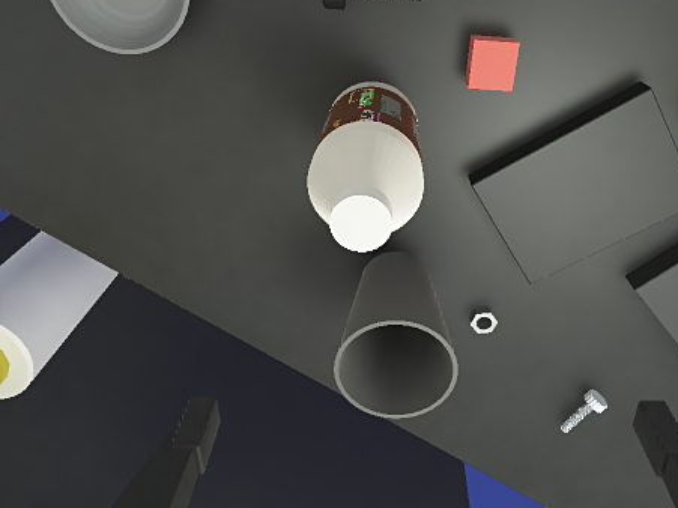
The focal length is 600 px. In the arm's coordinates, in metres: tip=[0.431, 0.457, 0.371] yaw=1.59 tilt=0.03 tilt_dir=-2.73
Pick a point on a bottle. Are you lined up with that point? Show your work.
Bottle: pixel (367, 166)
Spot straight below the gripper: (406, 90)
Offset right in the picture ≈ -0.021 m
Offset up in the picture ≈ -0.007 m
Picture right, in the arm's axes = (cos(yaw), sin(yaw)) = (cos(1.59), sin(1.59)) = (-0.019, 1.000)
Picture up, in the arm's axes = (-sin(yaw), cos(yaw)) = (-1.000, -0.019)
Move = offset right · picture right + offset up · picture up = -0.021 · (-0.019, 1.000) + (-0.007) · (-1.000, -0.019) = (0.007, -0.021) m
Target = tip + move = (0.431, 0.457) + (0.007, -0.021) = (0.438, 0.436) m
Distance to move = √(0.007² + (-0.021)²) = 0.022 m
Lined up (within 0.02 m)? 0.022 ≥ 0.02, so no
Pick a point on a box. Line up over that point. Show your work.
Box: pixel (587, 184)
Spot straight below the gripper: (406, 90)
Offset right in the picture ≈ 0.129 m
Offset up in the picture ≈ -0.060 m
Picture right, in the arm's axes = (cos(yaw), sin(yaw)) = (cos(1.59), sin(1.59)) = (-0.019, 1.000)
Picture up, in the arm's axes = (-sin(yaw), cos(yaw)) = (-1.000, -0.019)
Move = offset right · picture right + offset up · picture up = 0.129 · (-0.019, 1.000) + (-0.060) · (-1.000, -0.019) = (0.058, 0.130) m
Target = tip + move = (0.431, 0.457) + (0.058, 0.130) = (0.489, 0.587) m
Distance to move = √(0.058² + 0.130²) = 0.142 m
Lined up before the move (within 0.02 m)? 0.142 ≥ 0.02, so no
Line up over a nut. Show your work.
Nut: pixel (483, 325)
Spot straight below the gripper: (406, 90)
Offset right in the picture ≈ 0.068 m
Offset up in the picture ≈ -0.194 m
Picture right, in the arm's axes = (cos(yaw), sin(yaw)) = (cos(1.59), sin(1.59)) = (-0.019, 1.000)
Picture up, in the arm's axes = (-sin(yaw), cos(yaw)) = (-1.000, -0.019)
Move = offset right · picture right + offset up · picture up = 0.068 · (-0.019, 1.000) + (-0.194) · (-1.000, -0.019) = (0.193, 0.072) m
Target = tip + move = (0.431, 0.457) + (0.193, 0.072) = (0.624, 0.529) m
Distance to move = √(0.193² + 0.072²) = 0.206 m
Lined up before the move (within 0.02 m)? 0.206 ≥ 0.02, so no
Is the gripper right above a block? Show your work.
Block: pixel (492, 62)
Spot straight below the gripper: (406, 90)
Offset right in the picture ≈ 0.055 m
Offset up in the picture ≈ 0.024 m
Picture right, in the arm's axes = (cos(yaw), sin(yaw)) = (cos(1.59), sin(1.59)) = (-0.019, 1.000)
Picture up, in the arm's axes = (-sin(yaw), cos(yaw)) = (-1.000, -0.019)
Move = offset right · picture right + offset up · picture up = 0.055 · (-0.019, 1.000) + 0.024 · (-1.000, -0.019) = (-0.025, 0.055) m
Target = tip + move = (0.431, 0.457) + (-0.025, 0.055) = (0.406, 0.512) m
Distance to move = √((-0.025)² + 0.055²) = 0.060 m
Lined up (within 0.02 m)? 0.060 ≥ 0.02, so no
